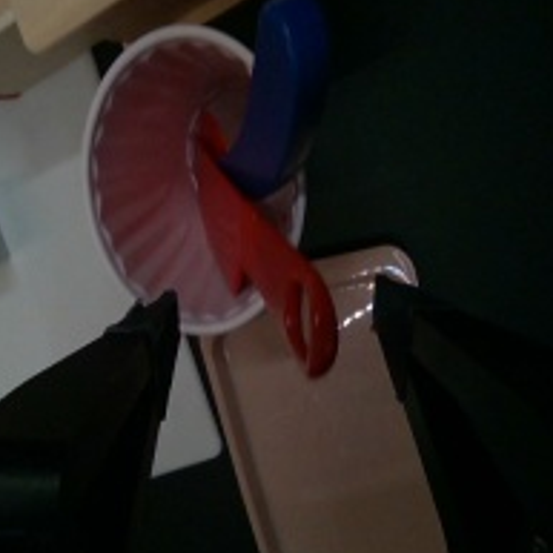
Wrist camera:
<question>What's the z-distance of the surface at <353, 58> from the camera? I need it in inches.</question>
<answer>~10.6 inches</answer>
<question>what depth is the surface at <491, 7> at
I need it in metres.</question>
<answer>~0.252 metres</answer>
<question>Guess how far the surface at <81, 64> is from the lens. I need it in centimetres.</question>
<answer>~29.1 centimetres</answer>
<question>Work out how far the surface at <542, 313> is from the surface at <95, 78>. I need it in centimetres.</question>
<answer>~31.4 centimetres</answer>
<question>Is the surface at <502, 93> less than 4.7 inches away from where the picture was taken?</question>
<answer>no</answer>
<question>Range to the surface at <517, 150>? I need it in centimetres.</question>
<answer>~27.0 centimetres</answer>
